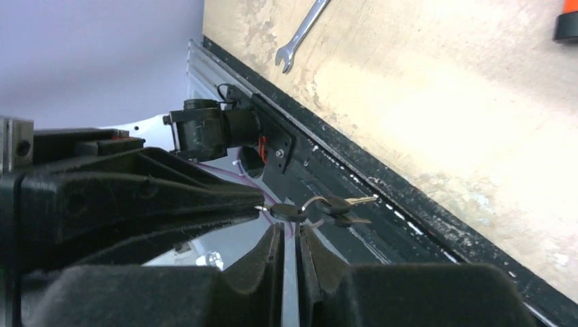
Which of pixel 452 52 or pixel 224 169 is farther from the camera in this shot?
pixel 224 169

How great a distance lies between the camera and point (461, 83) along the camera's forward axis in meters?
0.261

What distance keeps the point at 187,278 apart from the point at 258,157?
0.501 m

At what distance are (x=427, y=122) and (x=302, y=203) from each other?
0.735 ft

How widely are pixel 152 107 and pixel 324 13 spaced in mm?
487

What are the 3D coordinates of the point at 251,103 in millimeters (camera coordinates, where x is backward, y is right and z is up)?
(-502, -73, 108)

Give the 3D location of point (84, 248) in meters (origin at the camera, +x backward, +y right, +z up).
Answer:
(-0.116, -0.083, -0.032)

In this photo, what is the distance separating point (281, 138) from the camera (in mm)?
455

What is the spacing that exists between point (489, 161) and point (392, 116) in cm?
10.2

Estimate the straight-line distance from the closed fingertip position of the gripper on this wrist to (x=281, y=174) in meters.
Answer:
0.335

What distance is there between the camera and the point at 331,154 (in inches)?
15.80

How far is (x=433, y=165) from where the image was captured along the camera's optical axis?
29.5 centimetres

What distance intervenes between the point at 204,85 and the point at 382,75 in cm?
43.8

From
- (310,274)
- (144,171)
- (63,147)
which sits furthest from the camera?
(144,171)

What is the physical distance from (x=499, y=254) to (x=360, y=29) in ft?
0.871

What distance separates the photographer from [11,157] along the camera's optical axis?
96 millimetres

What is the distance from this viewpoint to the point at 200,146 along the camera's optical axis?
0.408m

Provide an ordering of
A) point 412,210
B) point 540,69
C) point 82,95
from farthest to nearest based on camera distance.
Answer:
point 82,95, point 412,210, point 540,69

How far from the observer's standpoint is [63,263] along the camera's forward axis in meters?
0.106

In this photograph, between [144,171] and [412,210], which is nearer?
[144,171]

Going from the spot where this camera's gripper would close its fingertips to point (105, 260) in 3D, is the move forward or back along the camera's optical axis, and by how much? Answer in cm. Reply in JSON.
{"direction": "back", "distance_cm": 2.7}

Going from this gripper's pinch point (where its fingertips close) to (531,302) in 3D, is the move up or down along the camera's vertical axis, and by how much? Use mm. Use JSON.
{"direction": "down", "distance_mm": 91}

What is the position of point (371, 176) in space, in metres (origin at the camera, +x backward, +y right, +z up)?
(-0.359, 0.093, -0.010)

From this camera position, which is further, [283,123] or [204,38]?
[204,38]

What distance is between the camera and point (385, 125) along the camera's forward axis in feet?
1.077

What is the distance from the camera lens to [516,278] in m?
0.259

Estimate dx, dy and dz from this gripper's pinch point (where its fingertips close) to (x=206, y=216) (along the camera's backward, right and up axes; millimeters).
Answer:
(-17, -47, -1)
